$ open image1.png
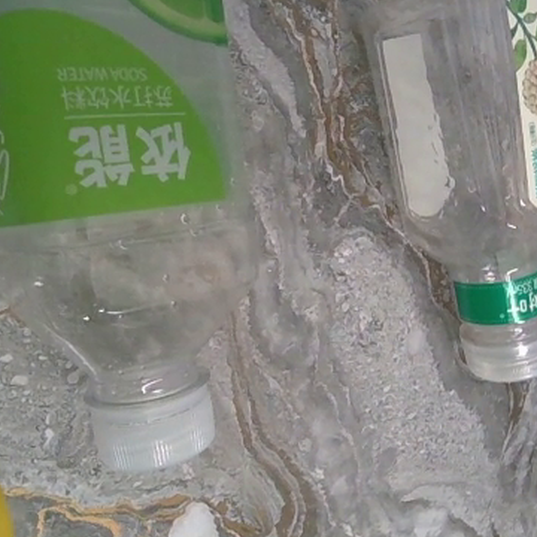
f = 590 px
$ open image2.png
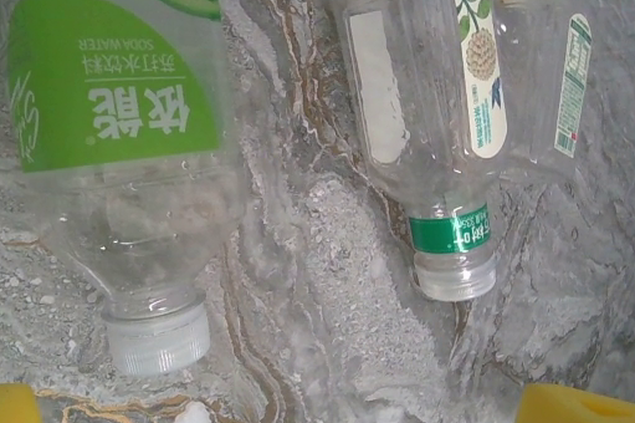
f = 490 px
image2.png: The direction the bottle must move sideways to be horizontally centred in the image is right.
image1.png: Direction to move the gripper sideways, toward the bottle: left.
